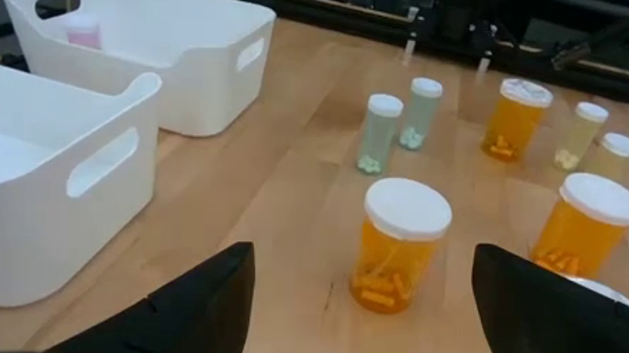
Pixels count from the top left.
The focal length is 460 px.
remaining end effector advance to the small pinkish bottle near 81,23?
About 0.304 m, forward only.
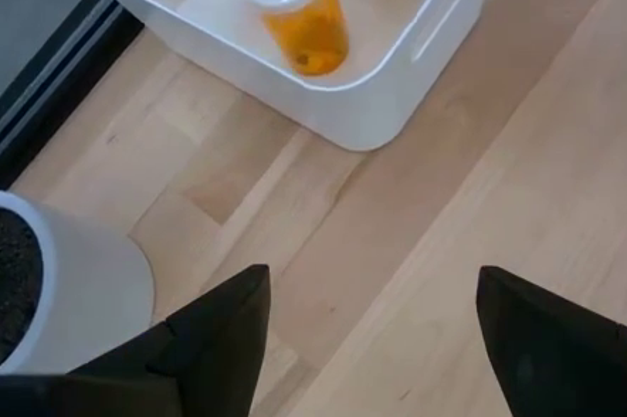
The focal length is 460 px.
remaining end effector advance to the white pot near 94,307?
About 0.088 m, forward only.
